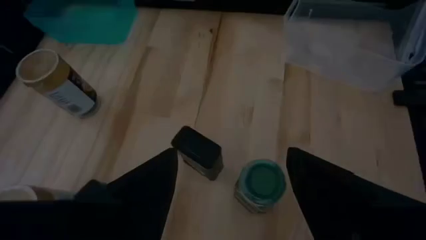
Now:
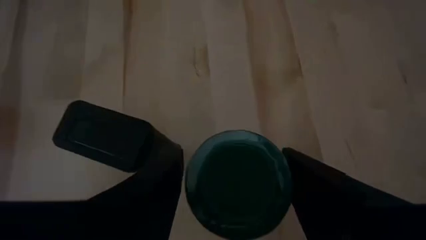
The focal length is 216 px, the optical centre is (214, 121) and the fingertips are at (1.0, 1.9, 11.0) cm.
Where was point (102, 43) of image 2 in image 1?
[189, 85]
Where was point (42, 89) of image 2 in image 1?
[147, 105]
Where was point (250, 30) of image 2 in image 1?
[283, 104]
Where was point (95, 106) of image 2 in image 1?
[195, 131]
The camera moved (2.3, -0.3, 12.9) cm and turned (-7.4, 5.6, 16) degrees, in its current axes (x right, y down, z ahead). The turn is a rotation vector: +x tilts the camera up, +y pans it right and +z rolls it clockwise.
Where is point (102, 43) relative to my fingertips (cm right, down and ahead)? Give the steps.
Same point in image 1: (189, 85)
Lens distortion: small
With the camera's turn undone = (189, 85) rotated by (7.4, -5.6, -16) degrees = (153, 67)
Shift in x = 153 - 102 = 51 px
Pixels from centre = 153 - 214 = -61 px
Depth = (focal length * move right - pixels from centre * move ahead) / shift = (216 * 2.3 - (-61) * 12.9) / 51 = (496.8 - (-786.9)) / 51 = 1283.7 / 51 = 25.2 cm
Right of the camera ~ -13.2 cm
Down from the camera ~ -9.2 cm
From the fingertips = (right, down, depth) - fingertips = (-13.2, -9.2, 25.2) - (1.0, 1.9, 11.0) = (-14.2, -11.1, 14.2) cm
Would the fingertips close on that exact spot? no
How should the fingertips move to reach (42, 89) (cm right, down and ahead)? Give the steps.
Same point in image 1: (147, 105)
Lens distortion: small
With the camera's turn undone = (147, 105) rotated by (7.4, -5.6, -16) degrees = (116, 99)
Shift in x = 116 - 42 = 74 px
Pixels from centre = 116 - 214 = -98 px
Depth = (focal length * move right - pixels from centre * move ahead) / shift = (216 * 2.3 - (-98) * 12.9) / 74 = (496.8 - (-1264.2)) / 74 = 1761 / 74 = 23.8 cm
Right of the camera ~ -19.2 cm
Down from the camera ~ -3.6 cm
From the fingertips = (right, down, depth) - fingertips = (-19.2, -3.6, 23.8) - (1.0, 1.9, 11.0) = (-20.2, -5.5, 12.8) cm
Would the fingertips close on that exact spot? no
